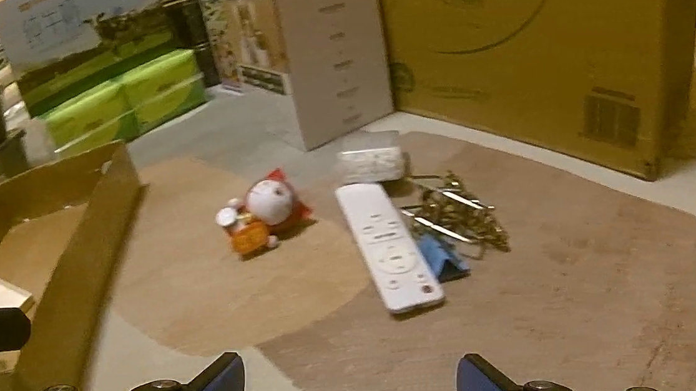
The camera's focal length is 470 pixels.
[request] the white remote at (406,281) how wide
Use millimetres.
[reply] Roughly 40 mm.
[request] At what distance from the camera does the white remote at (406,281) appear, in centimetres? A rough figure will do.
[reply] Roughly 31 cm.
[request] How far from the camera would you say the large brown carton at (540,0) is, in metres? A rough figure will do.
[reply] Roughly 0.35 m.
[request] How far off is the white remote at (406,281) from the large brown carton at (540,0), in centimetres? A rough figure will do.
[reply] Roughly 28 cm.
